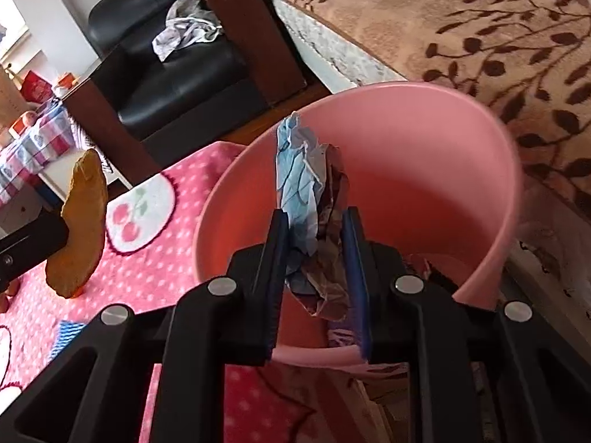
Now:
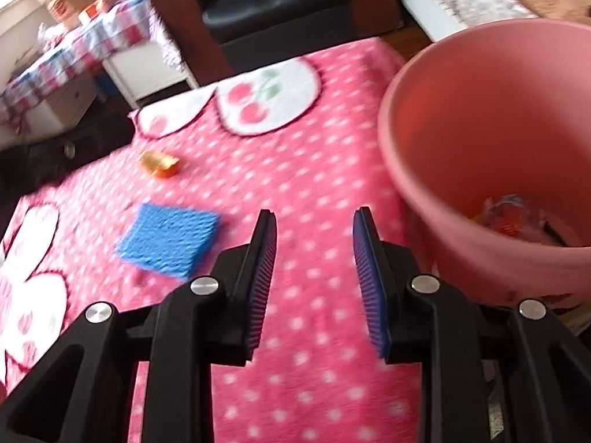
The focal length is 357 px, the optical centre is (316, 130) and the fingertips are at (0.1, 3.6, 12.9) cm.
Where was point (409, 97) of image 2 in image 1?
[225, 209]
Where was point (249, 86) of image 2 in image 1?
[126, 206]
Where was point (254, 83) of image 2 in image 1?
[130, 203]
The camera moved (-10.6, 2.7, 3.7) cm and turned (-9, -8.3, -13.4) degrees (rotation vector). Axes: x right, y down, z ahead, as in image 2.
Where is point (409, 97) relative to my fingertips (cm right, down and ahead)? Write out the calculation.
Match in image 1: (225, 209)
Lens distortion: small
With the camera's turn undone = (225, 209) rotated by (9, 8.3, 13.4) degrees = (271, 135)
Shift in x = 271 - 409 = -138 px
Pixels from centre = 271 - 316 = -45 px
Depth = (focal length · move right - pixels from centre · move ahead) / shift = (357 · (-10.6) - (-45) · 3.7) / (-138) = (-3784.2 - (-166.5)) / (-138) = -3617.7 / (-138) = 26.2 cm
Right of the camera ≈ 7.0 cm
Down from the camera ≈ -2.5 cm
Offset = (right, down, depth) - fingertips = (7.0, -2.5, 26.2) - (0.1, 3.6, 12.9) = (6.9, -6.1, 13.3) cm
Would closing now pinch that exact spot? no
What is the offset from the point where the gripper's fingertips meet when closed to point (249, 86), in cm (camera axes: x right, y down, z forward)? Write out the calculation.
Match in image 1: (126, 206)
Lens distortion: too large to triangulate
Depth by eye ≈ 37.2 cm
Right of the camera = (x - centre x) · depth / focal length = (249 - 316) · 37.2 / 357 = -7.0 cm
Down from the camera = (y - centre y) · depth / focal length = (86 - 130) · 37.2 / 357 = -4.6 cm
Offset = (right, down, depth) - fingertips = (-7.0, -4.6, 37.2) - (0.1, 3.6, 12.9) = (-7.1, -8.2, 24.3) cm
Would closing now pinch that exact spot? no
